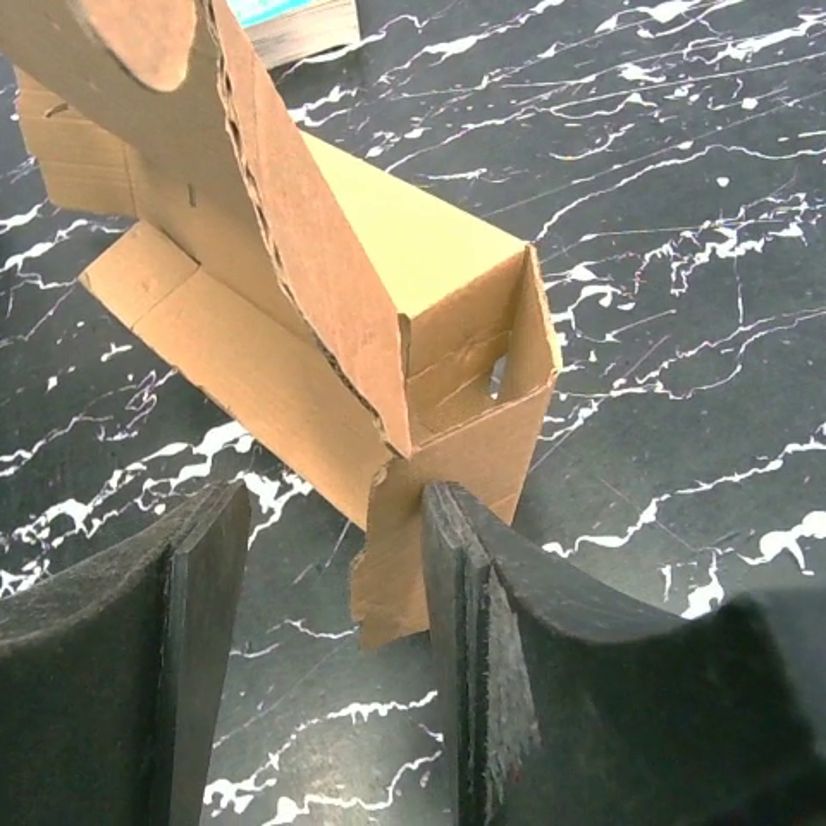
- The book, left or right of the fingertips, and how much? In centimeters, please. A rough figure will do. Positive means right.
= -3
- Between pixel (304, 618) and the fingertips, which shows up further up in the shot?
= the fingertips
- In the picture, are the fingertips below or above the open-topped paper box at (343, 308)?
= below
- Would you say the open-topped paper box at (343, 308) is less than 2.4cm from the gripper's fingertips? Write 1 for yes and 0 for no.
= 0
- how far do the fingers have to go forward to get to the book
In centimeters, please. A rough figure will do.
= 34
